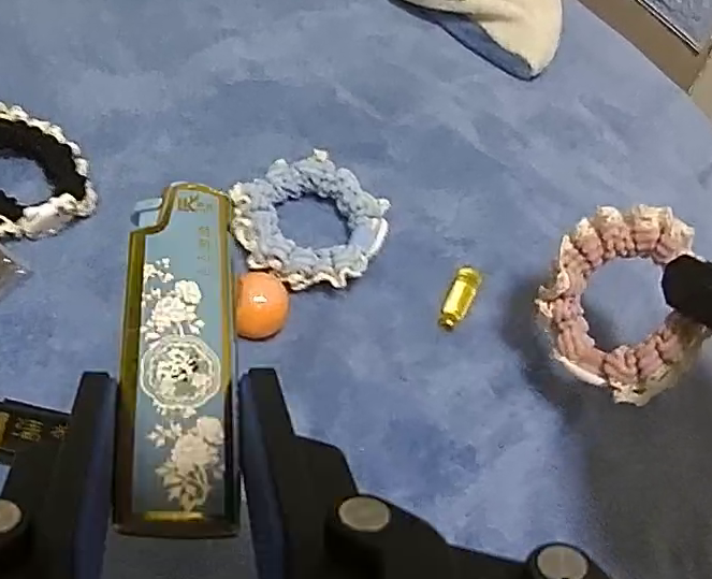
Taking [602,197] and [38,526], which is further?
[602,197]

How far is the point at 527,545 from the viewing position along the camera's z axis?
22.7cm

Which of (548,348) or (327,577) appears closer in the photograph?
(327,577)

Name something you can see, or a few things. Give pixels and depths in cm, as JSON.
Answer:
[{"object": "black scrunchie", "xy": [10, 183], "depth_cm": 24.6}, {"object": "blue scrunchie", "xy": [310, 220], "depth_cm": 28.0}, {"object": "blue floral lighter", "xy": [178, 360], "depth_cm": 12.2}, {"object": "small gold capsule", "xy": [458, 298], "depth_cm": 27.7}, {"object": "black lighter", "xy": [10, 430], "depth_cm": 18.3}, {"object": "orange ball", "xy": [262, 306], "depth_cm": 23.2}]

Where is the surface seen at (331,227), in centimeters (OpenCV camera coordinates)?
(-1.0, -2.6, 28.1)

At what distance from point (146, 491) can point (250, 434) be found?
2.2cm

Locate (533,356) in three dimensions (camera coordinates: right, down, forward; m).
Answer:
(0.077, 0.029, 0.275)

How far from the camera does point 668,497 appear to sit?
25.6 centimetres

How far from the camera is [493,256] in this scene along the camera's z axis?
302 mm

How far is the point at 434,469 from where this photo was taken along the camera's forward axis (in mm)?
233

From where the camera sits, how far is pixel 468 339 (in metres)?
0.271

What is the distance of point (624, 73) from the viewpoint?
459mm

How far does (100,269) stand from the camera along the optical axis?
24.0 centimetres

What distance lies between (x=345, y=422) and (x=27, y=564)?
0.170 metres

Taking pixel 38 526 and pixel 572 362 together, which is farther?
pixel 572 362

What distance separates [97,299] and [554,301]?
0.172 meters

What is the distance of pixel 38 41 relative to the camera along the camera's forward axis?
309mm

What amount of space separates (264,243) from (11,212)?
0.101 metres
